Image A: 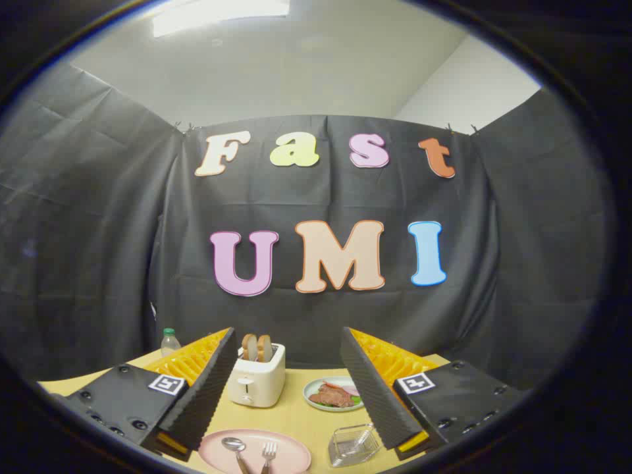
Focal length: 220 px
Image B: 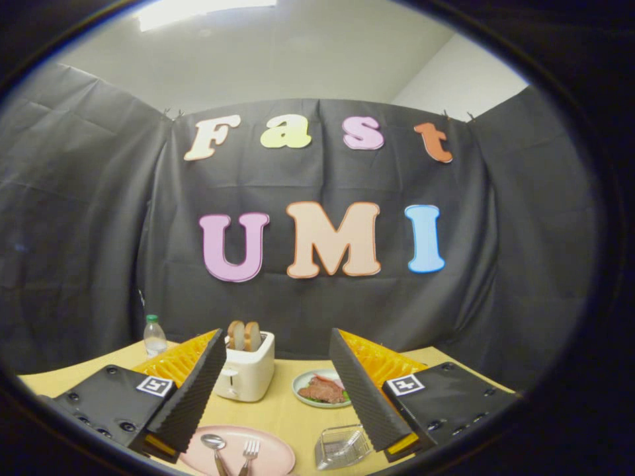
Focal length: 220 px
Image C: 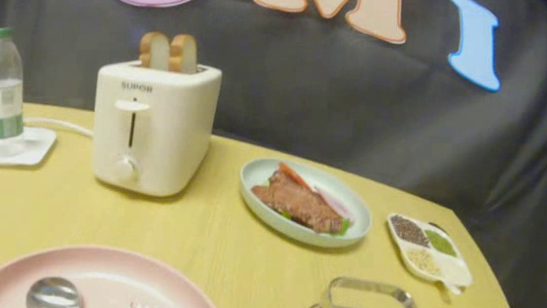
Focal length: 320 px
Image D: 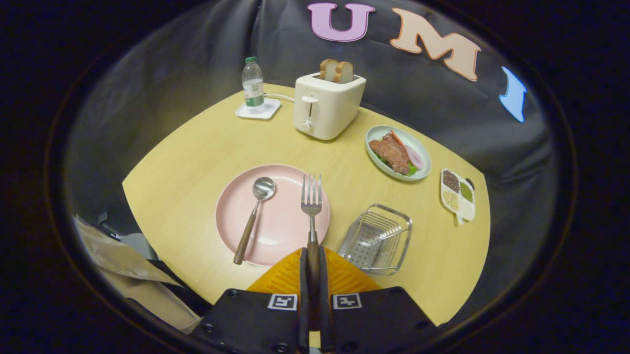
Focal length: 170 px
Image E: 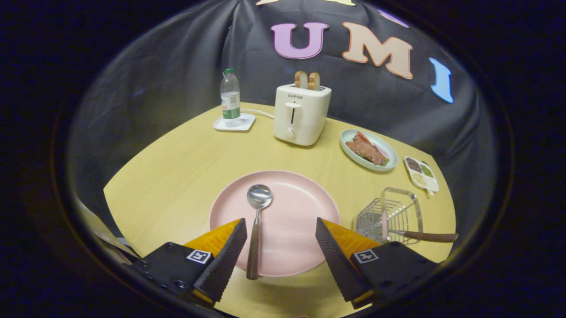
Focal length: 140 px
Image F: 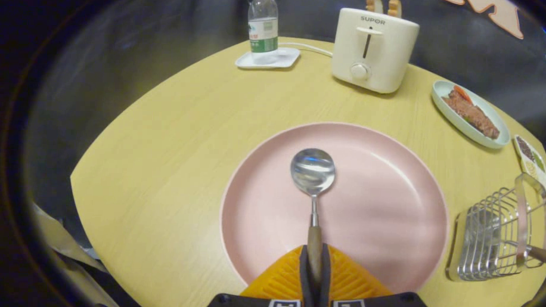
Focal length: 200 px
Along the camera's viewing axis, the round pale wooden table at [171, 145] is 0.27 m out.
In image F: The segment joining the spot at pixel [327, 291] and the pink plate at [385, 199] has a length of 0.13 m.
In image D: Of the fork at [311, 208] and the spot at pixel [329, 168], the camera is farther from the spot at pixel [329, 168].
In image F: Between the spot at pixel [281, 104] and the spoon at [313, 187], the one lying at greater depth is the spot at pixel [281, 104].
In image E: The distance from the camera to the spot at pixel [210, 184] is 0.27 m.
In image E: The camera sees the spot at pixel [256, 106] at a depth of 0.64 m.
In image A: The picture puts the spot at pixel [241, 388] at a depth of 0.36 m.
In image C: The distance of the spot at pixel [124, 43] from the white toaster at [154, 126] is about 0.48 m.
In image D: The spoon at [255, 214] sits 0.27 m from the camera.
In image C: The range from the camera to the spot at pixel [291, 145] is 0.78 m.
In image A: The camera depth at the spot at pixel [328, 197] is 0.95 m.
